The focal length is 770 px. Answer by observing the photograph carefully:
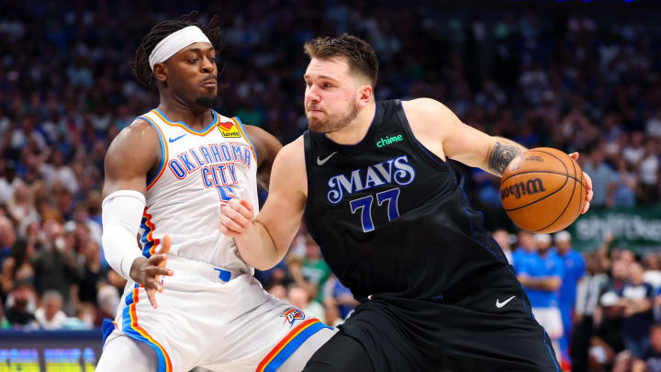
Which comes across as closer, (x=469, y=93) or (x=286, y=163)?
(x=286, y=163)

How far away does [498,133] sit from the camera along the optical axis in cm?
1334

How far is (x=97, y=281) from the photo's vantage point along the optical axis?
28.1 ft

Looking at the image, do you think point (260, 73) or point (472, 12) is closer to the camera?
point (260, 73)

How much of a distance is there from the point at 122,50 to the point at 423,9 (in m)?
7.22

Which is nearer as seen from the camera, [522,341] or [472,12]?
[522,341]

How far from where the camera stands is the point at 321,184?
359cm

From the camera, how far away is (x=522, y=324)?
136 inches

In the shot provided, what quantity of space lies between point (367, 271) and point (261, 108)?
10703mm

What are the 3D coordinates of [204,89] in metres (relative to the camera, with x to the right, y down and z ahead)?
(-0.62, -0.48, 3.79)

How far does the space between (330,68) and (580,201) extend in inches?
54.8

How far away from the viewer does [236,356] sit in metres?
3.60

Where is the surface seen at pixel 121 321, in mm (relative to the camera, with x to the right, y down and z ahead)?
(-951, 614, 3492)

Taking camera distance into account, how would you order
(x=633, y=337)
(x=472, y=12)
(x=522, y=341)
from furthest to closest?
(x=472, y=12), (x=633, y=337), (x=522, y=341)

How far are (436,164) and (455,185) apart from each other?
0.15 m

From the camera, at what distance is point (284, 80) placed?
14.9 meters

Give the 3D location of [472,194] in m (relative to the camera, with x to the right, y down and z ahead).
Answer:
(2.19, 0.13, 11.84)

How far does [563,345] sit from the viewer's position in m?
8.64

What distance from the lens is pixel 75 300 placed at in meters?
8.44

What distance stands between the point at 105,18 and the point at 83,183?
557 centimetres

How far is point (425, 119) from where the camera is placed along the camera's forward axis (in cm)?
361

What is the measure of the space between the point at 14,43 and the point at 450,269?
503 inches

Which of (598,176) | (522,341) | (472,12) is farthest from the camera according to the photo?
(472,12)
